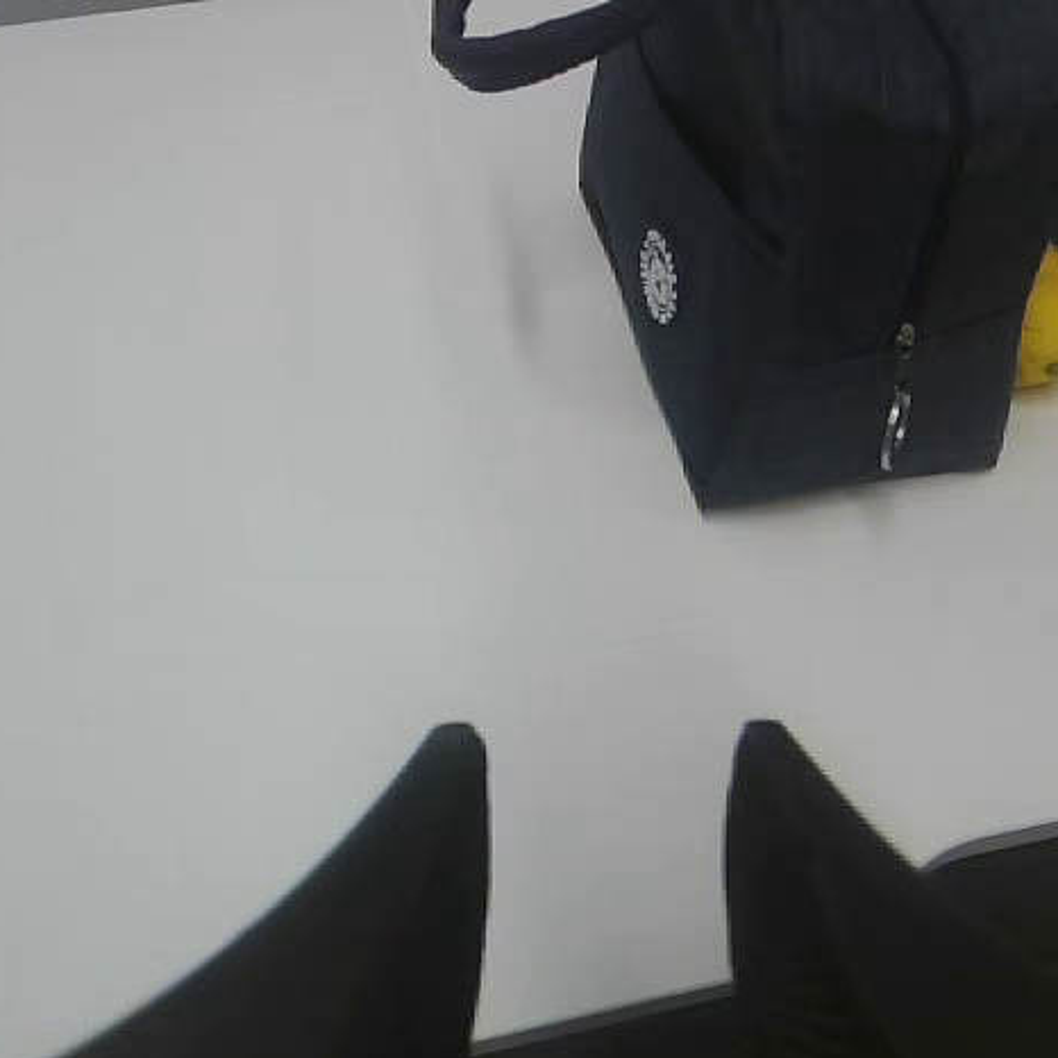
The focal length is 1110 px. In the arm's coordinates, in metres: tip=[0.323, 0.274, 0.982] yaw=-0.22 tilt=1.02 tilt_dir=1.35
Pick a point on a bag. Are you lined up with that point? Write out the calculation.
Bag: at (836, 228)
Where the gripper would land if lowered vertically: below the picture
Gap right in the picture ~ 0.072 m
Gap up in the picture ~ 0.228 m
Picture right, in the arm's axes = (cos(yaw), sin(yaw)) = (cos(-0.22), sin(-0.22)) = (0.976, -0.218)
Picture up, in the arm's axes = (-sin(yaw), cos(yaw)) = (0.218, 0.976)
Move = gap right * picture right + gap up * picture up = 0.072 * (0.976, -0.218) + 0.228 * (0.218, 0.976) = (0.120, 0.207) m
Target = tip + move = (0.323, 0.274) + (0.120, 0.207) = (0.443, 0.481) m
Length of the move = sqrt(0.120**2 + 0.207**2) = 0.239 m
Lined up (within 0.02 m)? 0.239 >= 0.02, so no
